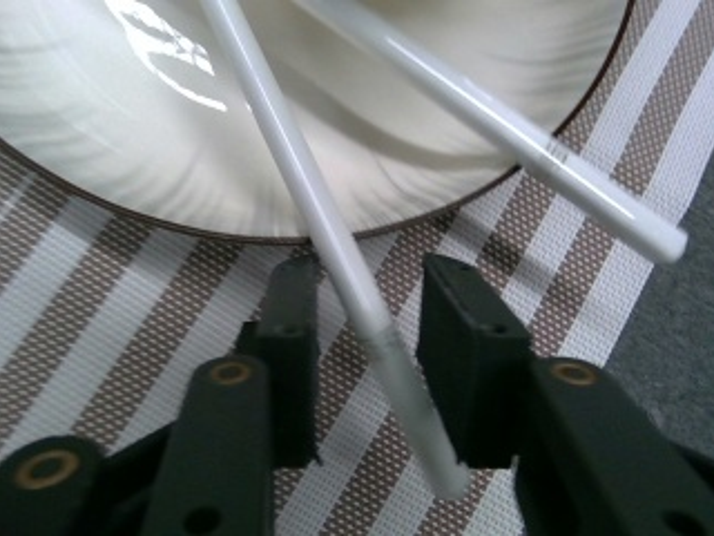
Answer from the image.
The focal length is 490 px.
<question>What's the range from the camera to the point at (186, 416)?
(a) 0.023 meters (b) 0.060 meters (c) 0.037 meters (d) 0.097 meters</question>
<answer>(b)</answer>
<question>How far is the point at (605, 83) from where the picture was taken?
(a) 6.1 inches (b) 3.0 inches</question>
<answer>(a)</answer>
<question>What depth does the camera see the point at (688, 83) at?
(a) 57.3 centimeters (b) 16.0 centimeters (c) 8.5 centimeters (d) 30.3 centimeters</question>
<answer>(b)</answer>
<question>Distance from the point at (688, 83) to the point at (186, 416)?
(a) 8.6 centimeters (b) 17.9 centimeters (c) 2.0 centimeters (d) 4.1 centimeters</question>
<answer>(b)</answer>
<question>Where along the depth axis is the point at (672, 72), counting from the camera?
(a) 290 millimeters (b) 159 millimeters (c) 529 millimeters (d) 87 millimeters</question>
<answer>(b)</answer>
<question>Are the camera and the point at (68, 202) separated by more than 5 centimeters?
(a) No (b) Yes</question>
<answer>(b)</answer>
